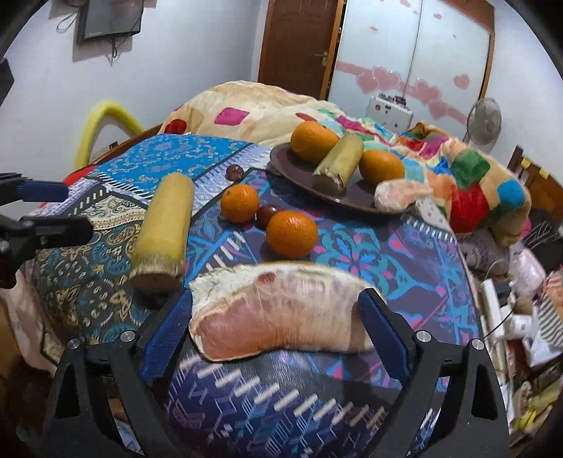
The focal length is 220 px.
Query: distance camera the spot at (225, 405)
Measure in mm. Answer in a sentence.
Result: From the lens, the spot at (225, 405) is about 76 mm away.
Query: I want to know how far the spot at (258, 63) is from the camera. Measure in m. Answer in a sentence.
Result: Seen from the camera, the spot at (258, 63) lies at a depth of 2.092 m.
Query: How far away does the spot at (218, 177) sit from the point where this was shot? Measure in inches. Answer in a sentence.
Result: The range from the camera to the spot at (218, 177) is 9.5 in.
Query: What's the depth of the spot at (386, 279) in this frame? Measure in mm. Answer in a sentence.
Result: The distance from the camera to the spot at (386, 279) is 154 mm.
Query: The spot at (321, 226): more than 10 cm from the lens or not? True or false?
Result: True
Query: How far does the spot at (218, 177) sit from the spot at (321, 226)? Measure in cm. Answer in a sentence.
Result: The direct distance between the spot at (321, 226) and the spot at (218, 177) works out to 13.2 cm.
